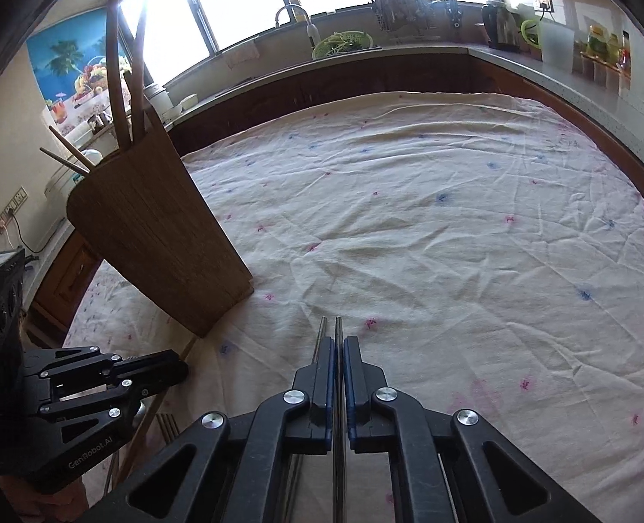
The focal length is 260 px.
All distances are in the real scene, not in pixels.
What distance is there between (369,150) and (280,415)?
0.281 metres

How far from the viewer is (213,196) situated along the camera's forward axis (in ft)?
1.047

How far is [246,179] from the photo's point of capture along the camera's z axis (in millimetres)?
319

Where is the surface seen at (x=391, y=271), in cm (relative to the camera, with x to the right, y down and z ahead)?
(4.5, 0.6, 16.6)

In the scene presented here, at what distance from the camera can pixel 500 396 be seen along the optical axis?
0.096 m

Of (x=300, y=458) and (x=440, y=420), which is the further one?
(x=300, y=458)

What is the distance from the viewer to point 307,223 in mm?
223

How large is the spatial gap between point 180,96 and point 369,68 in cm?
146.8

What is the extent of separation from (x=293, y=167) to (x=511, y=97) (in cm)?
36.2

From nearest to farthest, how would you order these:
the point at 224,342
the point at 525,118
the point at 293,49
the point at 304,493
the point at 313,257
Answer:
the point at 304,493
the point at 224,342
the point at 313,257
the point at 525,118
the point at 293,49

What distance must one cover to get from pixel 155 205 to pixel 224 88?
180.5 centimetres

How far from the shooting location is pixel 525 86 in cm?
39.2

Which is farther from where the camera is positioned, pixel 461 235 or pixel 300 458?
pixel 461 235

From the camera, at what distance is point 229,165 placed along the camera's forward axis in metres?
0.375

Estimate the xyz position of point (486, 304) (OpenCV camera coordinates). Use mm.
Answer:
(95, 24, 131)

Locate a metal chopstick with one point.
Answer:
(338,329)

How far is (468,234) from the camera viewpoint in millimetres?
166

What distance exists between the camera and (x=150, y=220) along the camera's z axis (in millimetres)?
119
